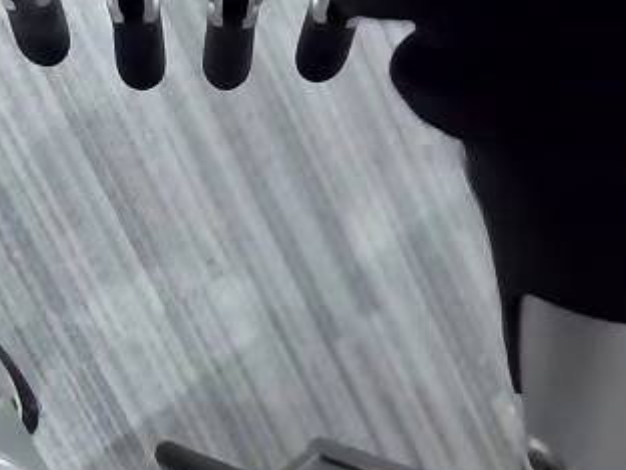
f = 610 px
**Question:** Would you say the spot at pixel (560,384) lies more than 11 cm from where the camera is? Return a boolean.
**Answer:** False

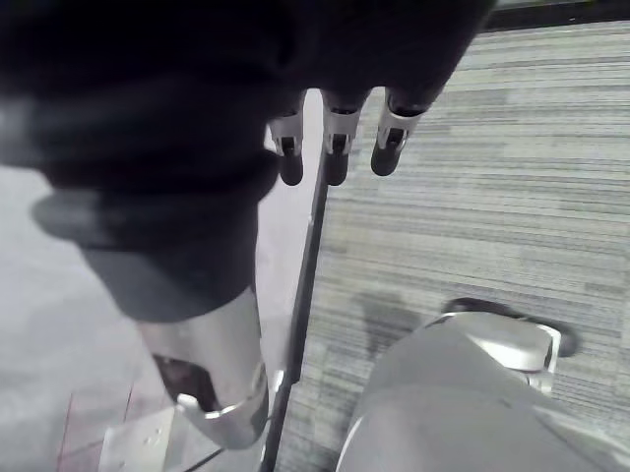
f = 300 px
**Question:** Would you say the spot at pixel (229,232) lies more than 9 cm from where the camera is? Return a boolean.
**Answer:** False

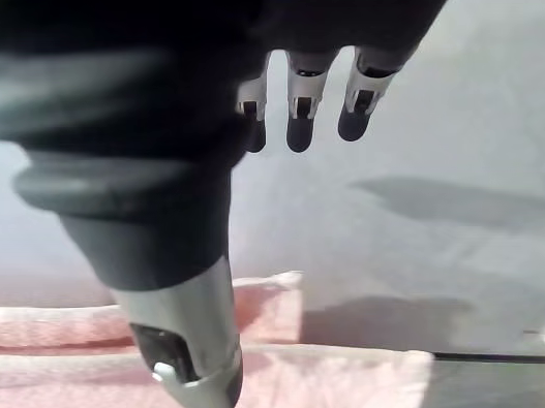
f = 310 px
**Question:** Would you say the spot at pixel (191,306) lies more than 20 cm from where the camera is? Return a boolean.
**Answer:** False

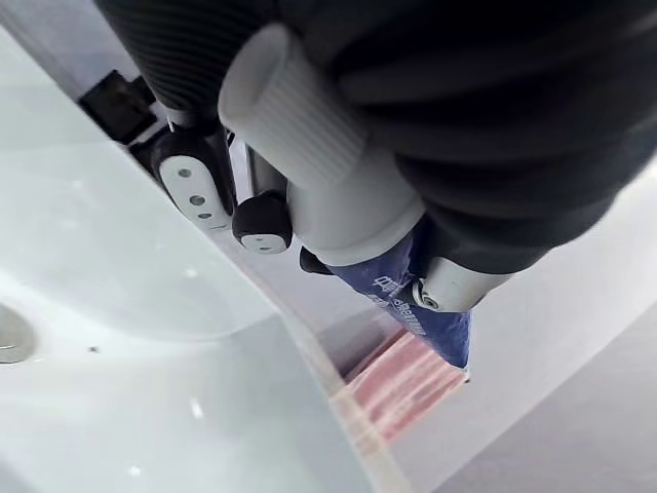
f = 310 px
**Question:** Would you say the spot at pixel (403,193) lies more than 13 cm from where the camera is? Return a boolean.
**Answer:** False

